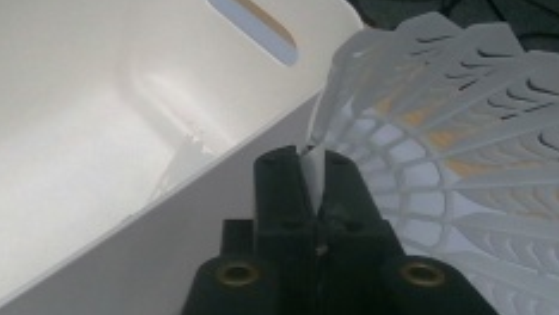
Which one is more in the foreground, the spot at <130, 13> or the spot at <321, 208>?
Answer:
the spot at <321, 208>
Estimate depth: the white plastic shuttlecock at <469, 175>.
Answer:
0.166 meters
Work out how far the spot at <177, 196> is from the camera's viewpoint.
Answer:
0.174 meters
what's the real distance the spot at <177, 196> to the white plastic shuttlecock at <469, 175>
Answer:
0.094 meters
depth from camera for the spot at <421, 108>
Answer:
0.164 meters
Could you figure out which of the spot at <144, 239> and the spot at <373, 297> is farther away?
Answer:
the spot at <144, 239>
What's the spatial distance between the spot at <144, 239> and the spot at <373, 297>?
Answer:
0.121 meters
